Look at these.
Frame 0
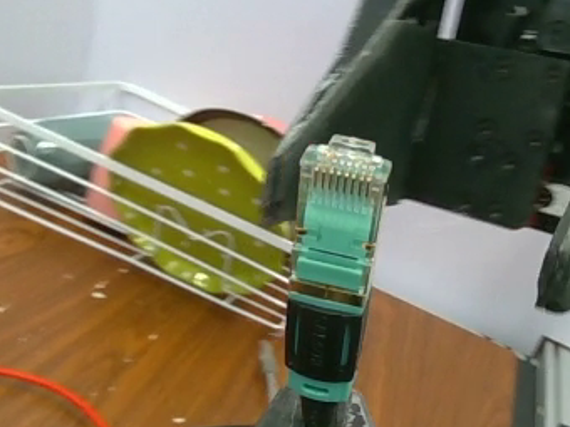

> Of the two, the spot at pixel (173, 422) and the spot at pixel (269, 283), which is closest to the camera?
the spot at pixel (173, 422)
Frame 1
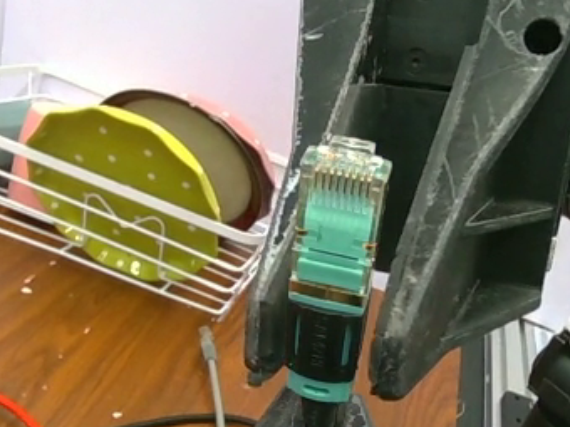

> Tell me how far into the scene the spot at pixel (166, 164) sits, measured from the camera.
about 60.1 cm
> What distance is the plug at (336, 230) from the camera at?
about 10.2 cm
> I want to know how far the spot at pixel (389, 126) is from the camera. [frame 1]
about 17.3 cm
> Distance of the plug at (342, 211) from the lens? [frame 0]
about 9.9 cm
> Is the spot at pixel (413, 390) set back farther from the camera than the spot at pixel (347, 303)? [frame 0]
yes
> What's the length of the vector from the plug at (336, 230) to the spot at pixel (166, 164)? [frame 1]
about 51.3 cm
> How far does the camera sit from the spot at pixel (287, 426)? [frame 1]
about 11.0 cm
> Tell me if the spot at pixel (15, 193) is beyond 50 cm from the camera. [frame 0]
yes
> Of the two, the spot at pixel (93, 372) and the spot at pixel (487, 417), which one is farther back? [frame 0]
the spot at pixel (487, 417)
